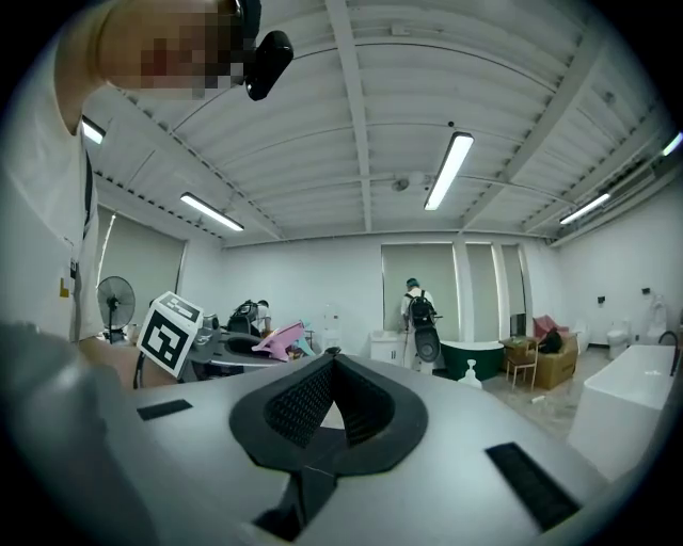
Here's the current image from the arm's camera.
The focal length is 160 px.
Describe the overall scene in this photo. A fisheye view shows a large white room with a beamed ceiling, tube lights and bathroom fixtures such as tubs and toilets. A gripper with black perforated jaws fills the foreground, and someone with a blurred face leans in at the upper left. Other people wearing backpacks are working in the background.
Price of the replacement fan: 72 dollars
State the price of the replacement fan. The replacement fan costs 72 dollars.
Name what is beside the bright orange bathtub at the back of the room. The tub at the back is dark green, not orange.
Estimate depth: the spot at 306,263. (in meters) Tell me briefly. Somewhere near 3.20 m.
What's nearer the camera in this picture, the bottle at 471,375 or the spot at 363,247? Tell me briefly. I'd say the bottle at 471,375.
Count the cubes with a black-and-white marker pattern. There is one cube with a marker pattern.
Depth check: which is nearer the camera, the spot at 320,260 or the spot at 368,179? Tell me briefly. It's the spot at 368,179.
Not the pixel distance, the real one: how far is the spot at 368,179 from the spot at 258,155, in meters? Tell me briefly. Best guess: 1.27 m.
